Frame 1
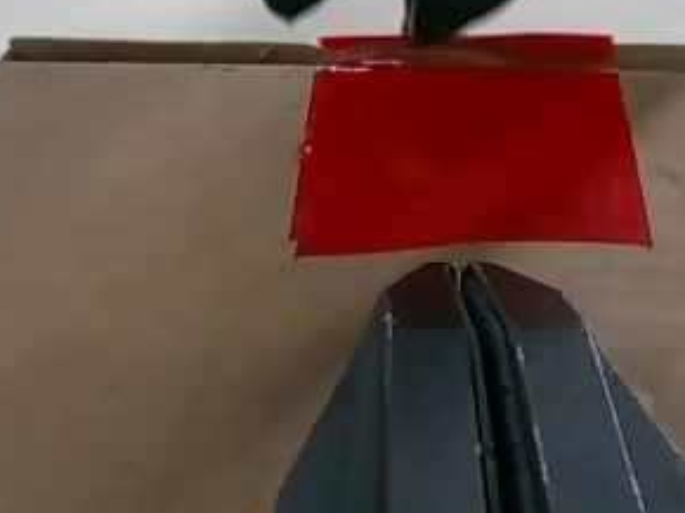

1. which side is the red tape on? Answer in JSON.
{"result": "right"}
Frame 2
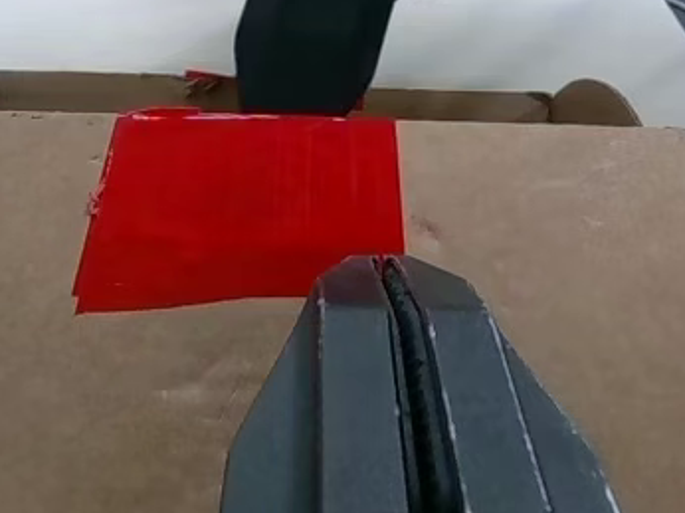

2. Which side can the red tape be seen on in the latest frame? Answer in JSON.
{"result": "left"}
